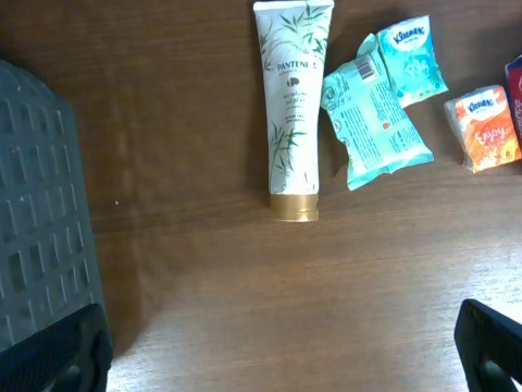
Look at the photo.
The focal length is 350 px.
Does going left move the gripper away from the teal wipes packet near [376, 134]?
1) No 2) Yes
2) Yes
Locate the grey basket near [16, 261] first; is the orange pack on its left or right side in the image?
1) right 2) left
1) right
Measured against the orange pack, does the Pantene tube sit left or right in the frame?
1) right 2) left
2) left
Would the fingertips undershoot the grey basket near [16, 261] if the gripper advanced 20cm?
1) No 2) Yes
1) No
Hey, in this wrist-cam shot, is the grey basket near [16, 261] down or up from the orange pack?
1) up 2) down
2) down
